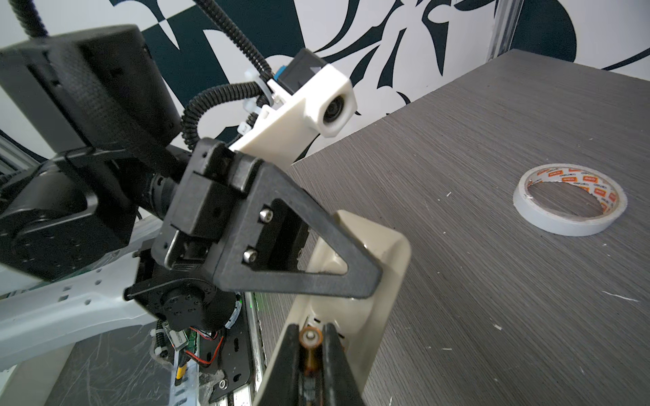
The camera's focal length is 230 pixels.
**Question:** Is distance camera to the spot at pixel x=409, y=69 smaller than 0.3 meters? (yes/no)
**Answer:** no

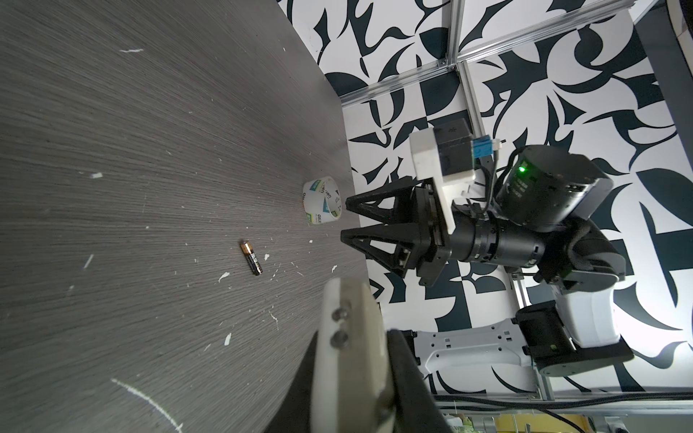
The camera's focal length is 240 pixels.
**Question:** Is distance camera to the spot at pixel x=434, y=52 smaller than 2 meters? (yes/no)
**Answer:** yes

